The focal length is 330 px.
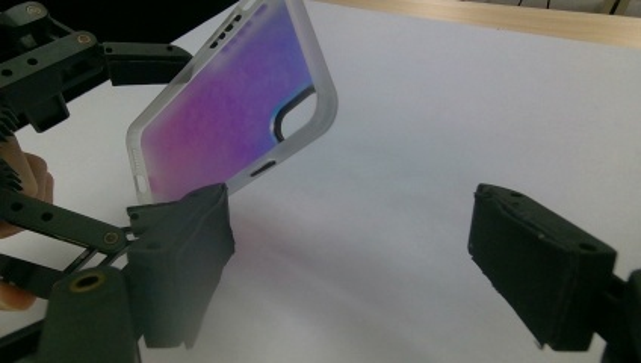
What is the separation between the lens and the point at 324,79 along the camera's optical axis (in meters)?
0.123

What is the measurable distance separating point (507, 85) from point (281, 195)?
0.697 feet

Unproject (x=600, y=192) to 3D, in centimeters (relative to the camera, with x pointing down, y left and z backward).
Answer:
(0.7, -17.3, -20.0)

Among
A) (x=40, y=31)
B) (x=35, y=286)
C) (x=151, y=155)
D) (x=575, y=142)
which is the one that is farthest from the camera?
(x=575, y=142)

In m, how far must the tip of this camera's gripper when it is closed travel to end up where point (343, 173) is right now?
0.138

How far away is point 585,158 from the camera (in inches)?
8.61

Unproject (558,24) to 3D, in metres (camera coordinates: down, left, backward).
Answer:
(-0.172, -0.263, -0.359)

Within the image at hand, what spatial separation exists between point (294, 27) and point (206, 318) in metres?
0.168

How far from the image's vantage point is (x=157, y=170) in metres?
0.199

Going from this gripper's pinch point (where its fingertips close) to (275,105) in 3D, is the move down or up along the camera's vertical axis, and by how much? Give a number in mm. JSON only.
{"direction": "up", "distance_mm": 39}

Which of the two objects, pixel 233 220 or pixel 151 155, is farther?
pixel 233 220

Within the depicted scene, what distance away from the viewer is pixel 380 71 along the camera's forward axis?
32.7 cm

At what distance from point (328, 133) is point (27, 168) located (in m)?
0.196

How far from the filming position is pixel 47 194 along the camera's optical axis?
0.174 m

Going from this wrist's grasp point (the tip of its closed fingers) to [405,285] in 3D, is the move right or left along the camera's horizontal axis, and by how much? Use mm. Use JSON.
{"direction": "right", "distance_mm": 40}

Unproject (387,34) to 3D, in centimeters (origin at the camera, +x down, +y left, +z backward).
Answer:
(-16.6, -7.7, -37.1)

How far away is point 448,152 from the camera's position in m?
0.244

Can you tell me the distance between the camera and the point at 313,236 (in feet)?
0.716

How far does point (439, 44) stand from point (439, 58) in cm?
2.6

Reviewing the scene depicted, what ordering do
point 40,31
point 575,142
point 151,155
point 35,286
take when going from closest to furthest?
point 35,286
point 40,31
point 151,155
point 575,142

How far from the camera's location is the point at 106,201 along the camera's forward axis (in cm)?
28.1

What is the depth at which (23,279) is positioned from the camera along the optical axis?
12.0 centimetres

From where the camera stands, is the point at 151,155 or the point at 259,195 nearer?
the point at 151,155

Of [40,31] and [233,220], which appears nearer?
[40,31]

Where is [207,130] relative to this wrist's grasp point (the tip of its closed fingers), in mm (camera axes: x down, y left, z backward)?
(-32, 66, -56)

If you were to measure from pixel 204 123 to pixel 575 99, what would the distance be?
274mm

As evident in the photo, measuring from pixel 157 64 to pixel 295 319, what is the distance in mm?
155
